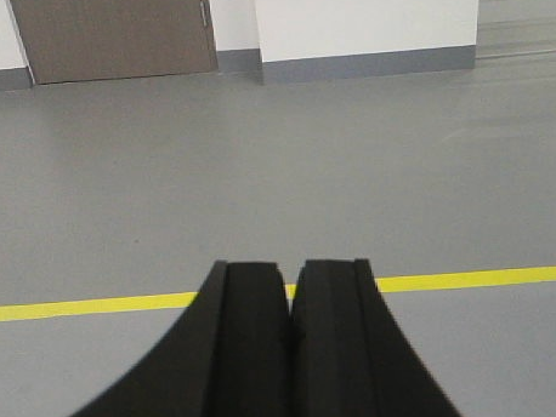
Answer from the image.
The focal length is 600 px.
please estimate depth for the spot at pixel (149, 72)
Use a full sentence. From the lens, the spot at pixel (149, 72) is about 285 centimeters away.
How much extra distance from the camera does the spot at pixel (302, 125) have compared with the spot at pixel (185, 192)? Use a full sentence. The distance from the camera to the spot at pixel (302, 125) exceeds that to the spot at pixel (185, 192) by 34 centimeters.
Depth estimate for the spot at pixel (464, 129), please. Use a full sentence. The spot at pixel (464, 129) is at a depth of 209 centimeters.
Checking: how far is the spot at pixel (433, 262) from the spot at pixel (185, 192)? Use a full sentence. The 3D distance between the spot at pixel (433, 262) and the spot at pixel (185, 192) comes to 80 centimeters.
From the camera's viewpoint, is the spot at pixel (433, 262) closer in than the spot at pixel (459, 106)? yes
